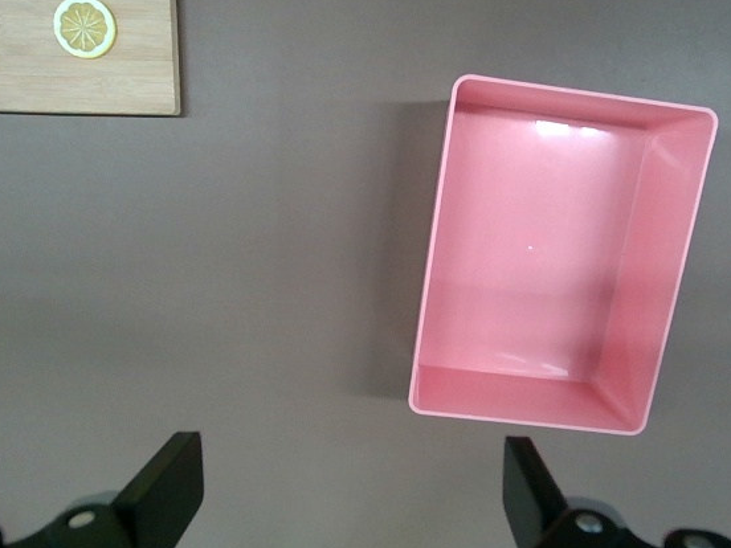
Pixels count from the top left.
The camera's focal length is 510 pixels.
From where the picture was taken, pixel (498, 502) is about 25 inches away.
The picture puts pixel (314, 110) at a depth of 21 inches.
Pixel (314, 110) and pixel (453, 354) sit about 12 inches from each other.
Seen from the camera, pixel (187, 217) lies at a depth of 22 inches.
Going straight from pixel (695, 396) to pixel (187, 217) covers 25 inches.
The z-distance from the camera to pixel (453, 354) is 23 inches.
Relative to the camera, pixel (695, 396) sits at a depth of 24 inches.
